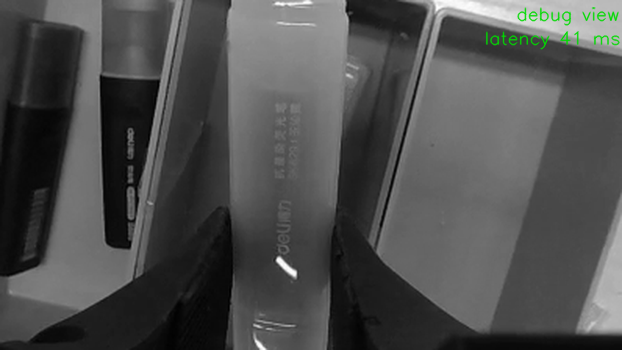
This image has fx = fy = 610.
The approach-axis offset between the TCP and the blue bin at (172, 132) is 4.9 centimetres.
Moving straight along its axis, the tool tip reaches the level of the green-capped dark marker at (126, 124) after 8.2 centimetres.
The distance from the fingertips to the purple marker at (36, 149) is 13.9 centimetres.
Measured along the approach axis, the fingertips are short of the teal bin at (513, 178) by 7.7 centimetres.
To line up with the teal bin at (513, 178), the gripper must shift right.
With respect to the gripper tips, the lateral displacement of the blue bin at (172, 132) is 3.8 centimetres left.
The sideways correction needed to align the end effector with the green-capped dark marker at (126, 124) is 6.8 centimetres left.
